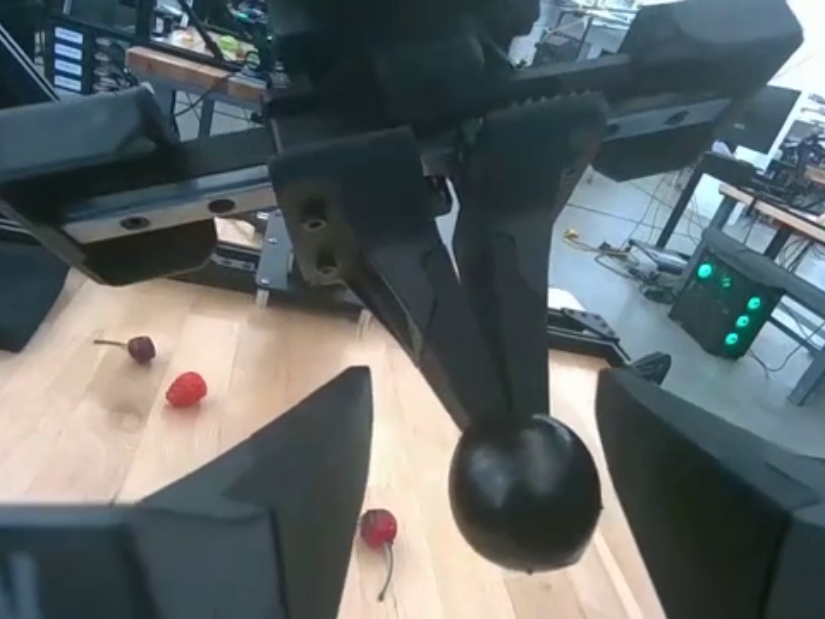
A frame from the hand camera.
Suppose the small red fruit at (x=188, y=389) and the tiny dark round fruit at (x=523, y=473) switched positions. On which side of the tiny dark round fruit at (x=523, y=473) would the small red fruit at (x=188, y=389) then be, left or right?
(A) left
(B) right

B

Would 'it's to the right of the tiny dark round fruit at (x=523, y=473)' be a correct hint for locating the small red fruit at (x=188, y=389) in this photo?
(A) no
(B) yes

A

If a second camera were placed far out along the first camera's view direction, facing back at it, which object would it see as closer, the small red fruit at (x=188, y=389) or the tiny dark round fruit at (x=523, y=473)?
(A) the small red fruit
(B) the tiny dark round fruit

A

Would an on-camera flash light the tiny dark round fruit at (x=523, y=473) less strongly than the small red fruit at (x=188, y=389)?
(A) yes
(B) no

B

